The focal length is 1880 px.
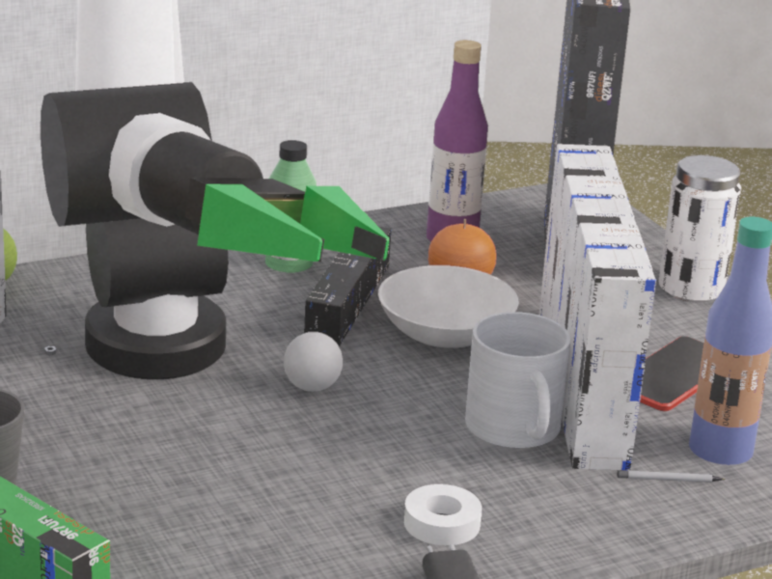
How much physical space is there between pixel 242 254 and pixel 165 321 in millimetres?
272

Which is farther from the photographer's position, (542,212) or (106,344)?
(542,212)

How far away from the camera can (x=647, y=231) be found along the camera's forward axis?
2.191m

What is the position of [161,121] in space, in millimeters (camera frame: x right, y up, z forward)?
(-171, 128, 1433)

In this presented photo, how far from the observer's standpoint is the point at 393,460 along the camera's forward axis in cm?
170.8

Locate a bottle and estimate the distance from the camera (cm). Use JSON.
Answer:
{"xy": [458, 147], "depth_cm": 206.4}

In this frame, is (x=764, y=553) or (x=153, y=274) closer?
(x=764, y=553)

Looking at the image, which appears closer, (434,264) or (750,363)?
(750,363)

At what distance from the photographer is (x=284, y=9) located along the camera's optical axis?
7.781 feet

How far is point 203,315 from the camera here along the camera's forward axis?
1865mm

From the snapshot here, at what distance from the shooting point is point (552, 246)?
1900mm

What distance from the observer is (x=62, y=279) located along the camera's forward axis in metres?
1.995

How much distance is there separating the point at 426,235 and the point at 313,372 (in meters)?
0.407

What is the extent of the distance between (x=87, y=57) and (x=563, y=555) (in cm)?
57.4

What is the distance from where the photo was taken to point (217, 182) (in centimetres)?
135.6

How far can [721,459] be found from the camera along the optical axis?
1733 mm

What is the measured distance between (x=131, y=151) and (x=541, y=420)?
0.482 meters

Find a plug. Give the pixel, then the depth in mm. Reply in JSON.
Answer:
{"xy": [449, 565], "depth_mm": 1532}

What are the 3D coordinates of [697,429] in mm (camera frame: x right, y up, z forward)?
(288, -130, 1739)
